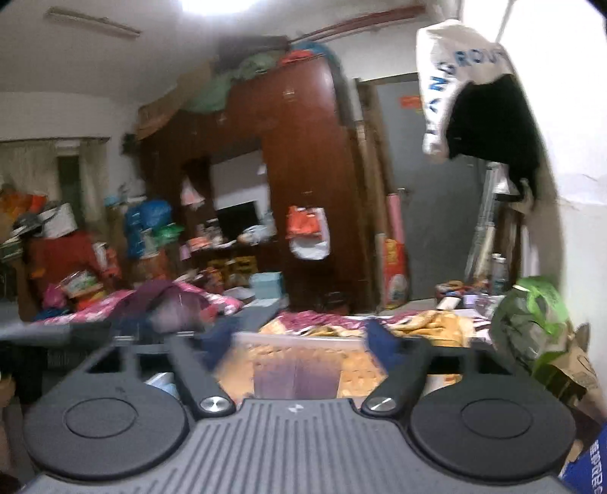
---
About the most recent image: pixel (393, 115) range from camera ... 222 centimetres
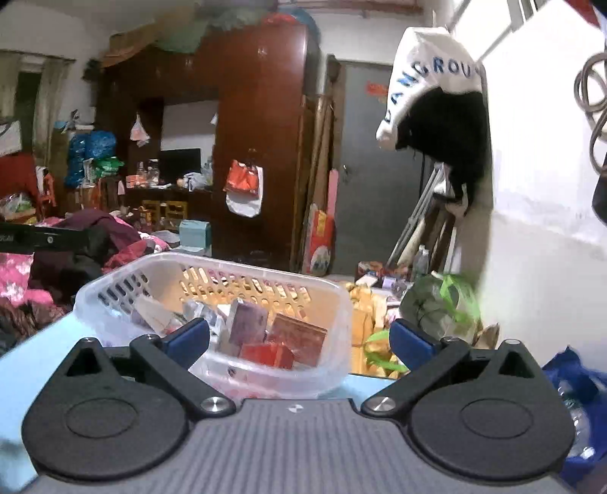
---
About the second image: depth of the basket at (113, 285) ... 30 centimetres
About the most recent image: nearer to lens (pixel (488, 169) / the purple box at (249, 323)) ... the purple box at (249, 323)
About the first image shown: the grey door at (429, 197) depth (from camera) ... 227 centimetres
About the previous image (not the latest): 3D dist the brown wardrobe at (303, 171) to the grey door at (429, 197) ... 112 centimetres
